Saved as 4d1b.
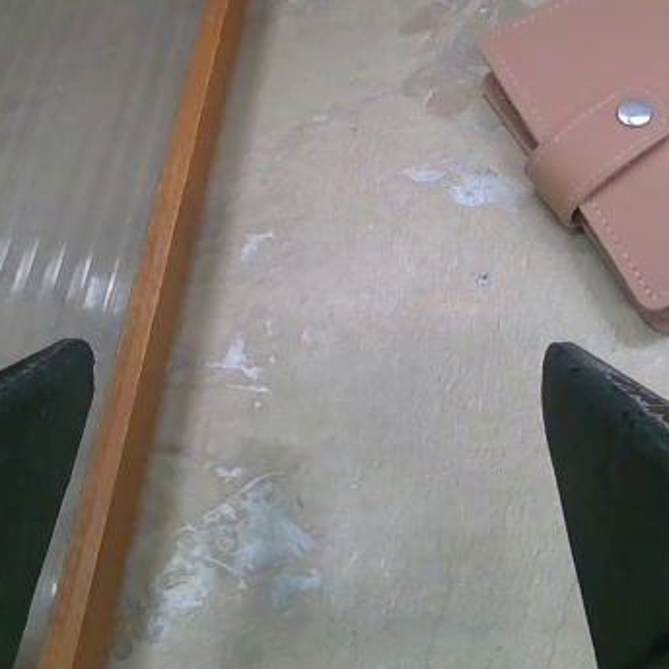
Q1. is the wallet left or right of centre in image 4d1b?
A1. right

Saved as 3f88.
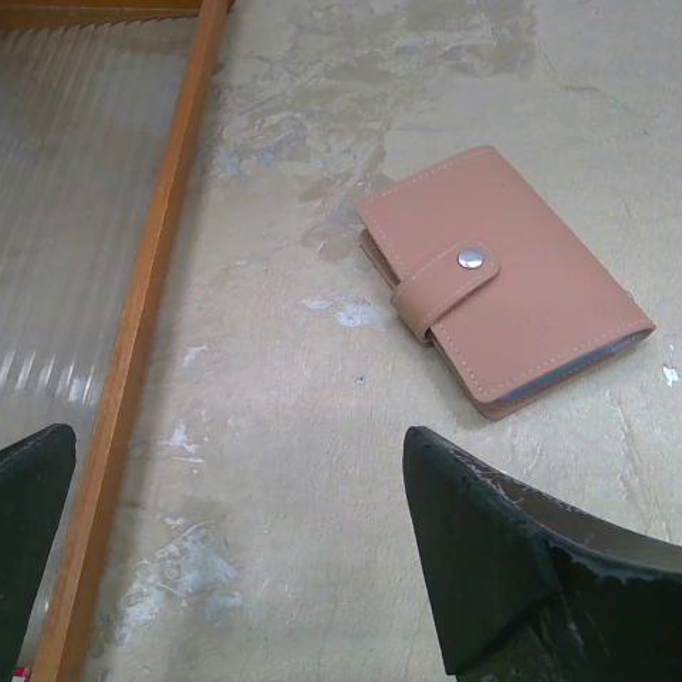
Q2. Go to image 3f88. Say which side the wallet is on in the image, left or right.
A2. right

